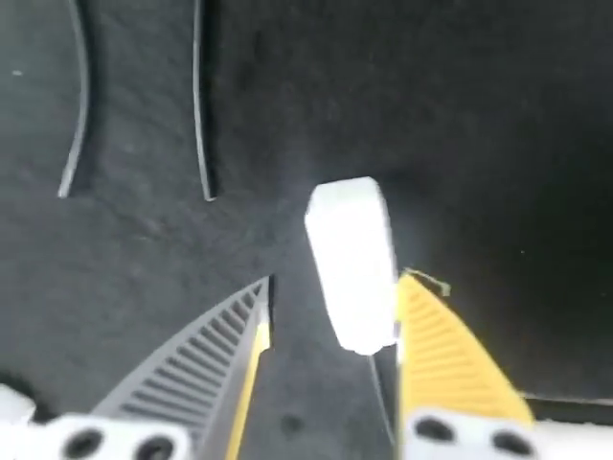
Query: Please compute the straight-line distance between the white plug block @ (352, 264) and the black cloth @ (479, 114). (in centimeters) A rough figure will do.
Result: 6 cm.
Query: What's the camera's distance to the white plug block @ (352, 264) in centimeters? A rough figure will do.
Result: 13 cm.
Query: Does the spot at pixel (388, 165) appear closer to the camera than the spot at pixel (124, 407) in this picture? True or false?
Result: False.
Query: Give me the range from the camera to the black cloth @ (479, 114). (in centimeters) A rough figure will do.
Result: 14 cm.
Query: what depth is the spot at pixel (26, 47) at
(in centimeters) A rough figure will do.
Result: 14 cm.
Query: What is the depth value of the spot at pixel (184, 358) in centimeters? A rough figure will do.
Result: 10 cm.
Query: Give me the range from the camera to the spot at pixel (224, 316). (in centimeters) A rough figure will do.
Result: 11 cm.
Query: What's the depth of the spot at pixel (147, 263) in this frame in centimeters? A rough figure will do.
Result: 16 cm.
